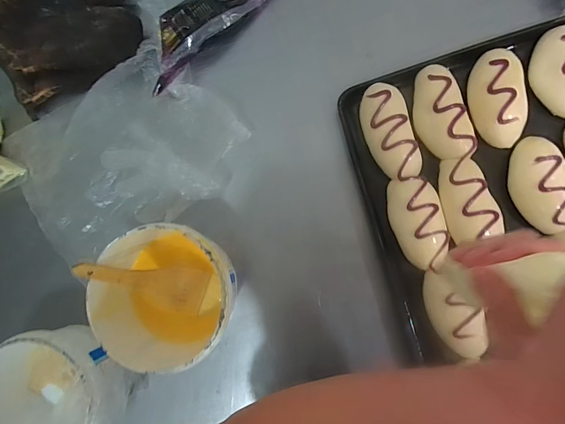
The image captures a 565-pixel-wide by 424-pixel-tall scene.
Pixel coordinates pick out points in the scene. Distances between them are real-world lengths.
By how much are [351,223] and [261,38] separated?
0.38 meters

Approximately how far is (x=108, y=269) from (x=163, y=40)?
1.249ft

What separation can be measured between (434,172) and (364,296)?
0.22 metres

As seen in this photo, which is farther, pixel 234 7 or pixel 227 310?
pixel 234 7

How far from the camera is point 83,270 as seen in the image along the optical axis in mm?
460

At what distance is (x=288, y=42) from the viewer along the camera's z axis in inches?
25.30

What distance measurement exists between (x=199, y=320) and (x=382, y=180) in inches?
14.98

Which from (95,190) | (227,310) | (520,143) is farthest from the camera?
(95,190)

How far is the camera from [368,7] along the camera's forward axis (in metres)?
0.64

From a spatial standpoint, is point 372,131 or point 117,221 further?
point 117,221

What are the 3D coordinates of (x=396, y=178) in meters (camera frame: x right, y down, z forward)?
(0.174, -0.052, 0.525)

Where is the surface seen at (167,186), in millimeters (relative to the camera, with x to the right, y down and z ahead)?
(-190, -42, 543)

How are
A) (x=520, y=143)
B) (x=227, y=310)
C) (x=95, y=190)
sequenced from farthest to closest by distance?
1. (x=95, y=190)
2. (x=520, y=143)
3. (x=227, y=310)

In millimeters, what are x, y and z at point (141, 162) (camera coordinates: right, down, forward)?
(-225, -80, 525)

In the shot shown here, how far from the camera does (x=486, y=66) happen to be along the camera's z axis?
1.688ft

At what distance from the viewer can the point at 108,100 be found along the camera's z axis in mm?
554

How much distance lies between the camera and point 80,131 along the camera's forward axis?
54.8 cm

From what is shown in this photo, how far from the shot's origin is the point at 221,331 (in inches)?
18.15

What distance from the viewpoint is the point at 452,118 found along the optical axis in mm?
507

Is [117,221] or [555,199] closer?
[555,199]

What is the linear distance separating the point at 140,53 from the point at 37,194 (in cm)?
31.5

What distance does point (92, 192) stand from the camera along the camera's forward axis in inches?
22.77

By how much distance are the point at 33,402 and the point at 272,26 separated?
816mm
